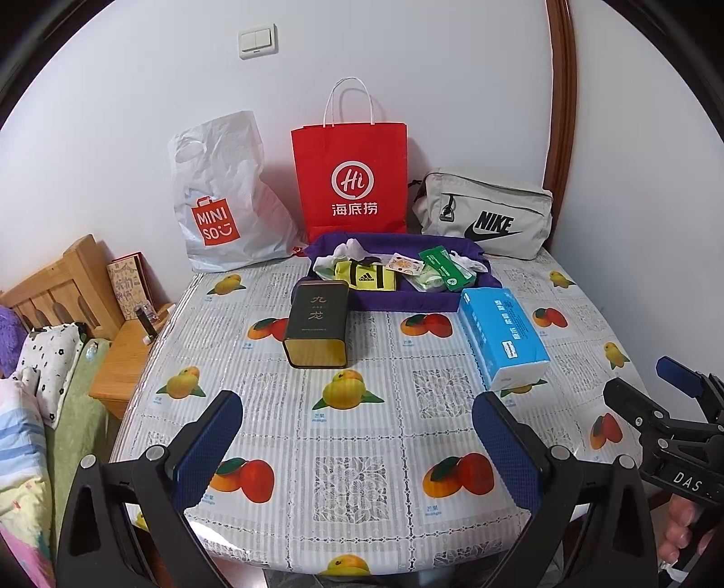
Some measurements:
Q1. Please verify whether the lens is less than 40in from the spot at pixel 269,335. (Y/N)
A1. Y

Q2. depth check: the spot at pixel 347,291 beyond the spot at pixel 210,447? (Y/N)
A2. Y

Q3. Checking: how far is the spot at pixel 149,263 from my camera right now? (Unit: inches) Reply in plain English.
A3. Seen from the camera, the spot at pixel 149,263 lies at a depth of 27.5in.

